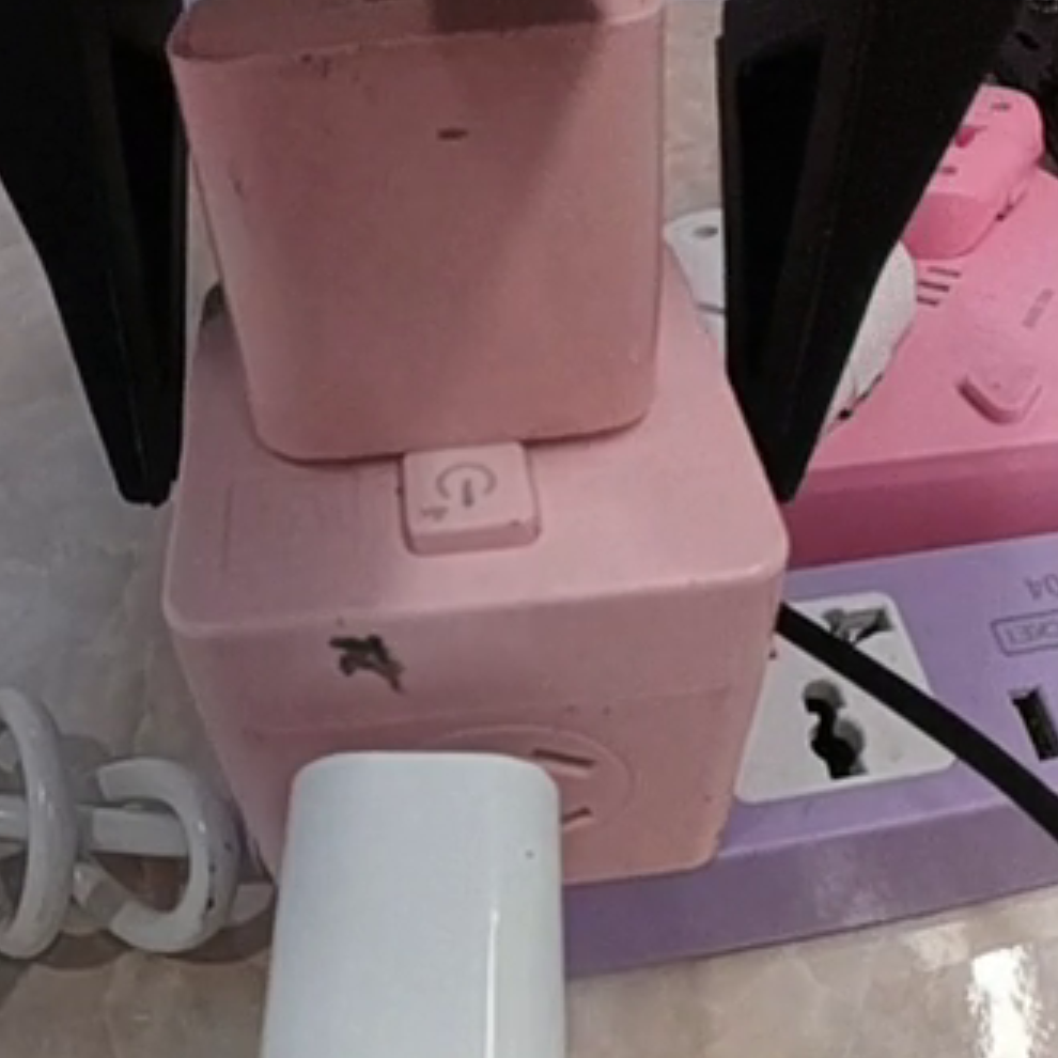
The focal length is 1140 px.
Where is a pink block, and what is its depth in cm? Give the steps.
Position in the image: (594, 652)
Edge pixels: (167, 621), (783, 560)
Apparent span = √((783 − 167)² + (621 − 560)²) = 619 px
Real span ≈ 5.6 cm
Depth = focal length × real span ÷ apparent span = 1140 × 5.6 ÷ 619 = 10.3 cm
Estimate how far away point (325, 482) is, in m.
0.11
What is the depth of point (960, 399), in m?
0.18
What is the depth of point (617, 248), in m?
0.09
